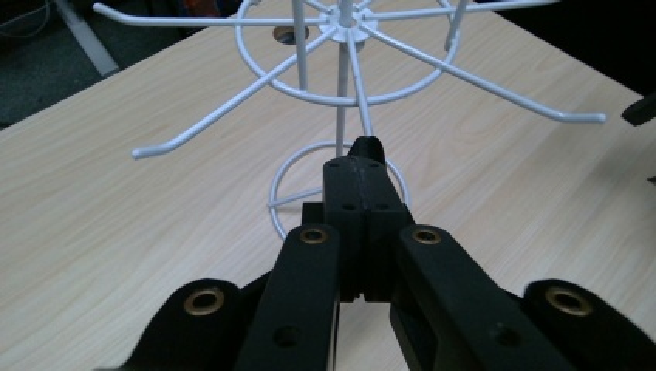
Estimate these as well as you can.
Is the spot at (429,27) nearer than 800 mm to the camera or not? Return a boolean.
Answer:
True
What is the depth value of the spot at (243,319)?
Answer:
63 mm
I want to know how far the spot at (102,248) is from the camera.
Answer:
309 mm
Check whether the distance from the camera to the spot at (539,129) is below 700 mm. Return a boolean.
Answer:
True
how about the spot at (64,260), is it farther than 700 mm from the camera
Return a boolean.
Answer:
False
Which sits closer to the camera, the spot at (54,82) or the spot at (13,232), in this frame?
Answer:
The spot at (13,232)
